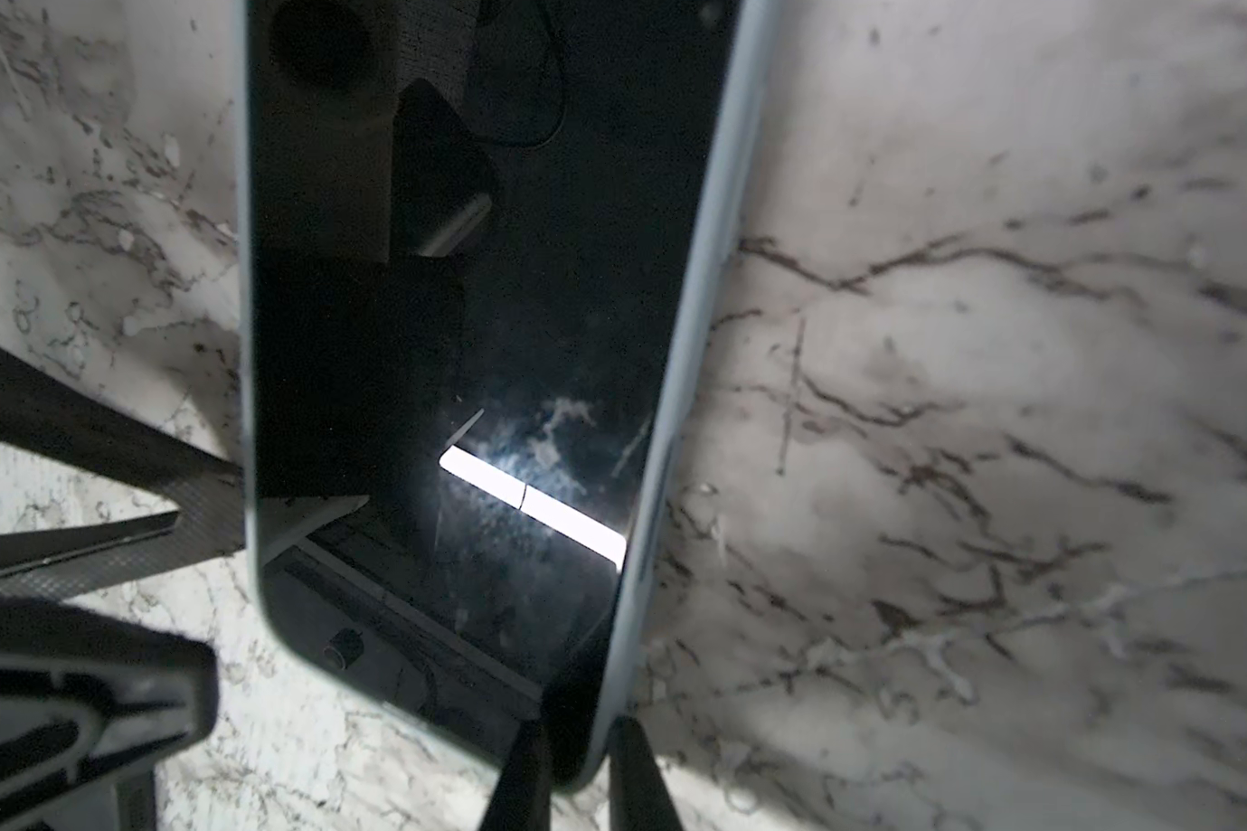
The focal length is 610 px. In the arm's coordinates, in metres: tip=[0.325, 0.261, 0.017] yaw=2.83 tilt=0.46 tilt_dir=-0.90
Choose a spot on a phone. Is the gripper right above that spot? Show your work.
Phone: at (437, 512)
Going straight down, the gripper lands at: (580, 745)
Gap right in the picture ≈ -0.025 m
Gap up in the picture ≈ 0.033 m
Picture right, in the arm's axes = (cos(yaw), sin(yaw)) = (cos(2.83), sin(2.83)) = (-0.952, 0.307)
Picture up, in the arm's axes = (-sin(yaw), cos(yaw)) = (-0.307, -0.952)
Move = gap right × picture right + gap up × picture up = -0.025 × (-0.952, 0.307) + 0.033 × (-0.307, -0.952) = (0.014, -0.039) m
New position = tip + move = (0.325, 0.261) + (0.014, -0.039) = (0.339, 0.222) m
Length of the move = √(0.014² + (-0.039)²) = 0.041 m
Lined up (within 0.02 m)? 0.041 ≥ 0.02, so no
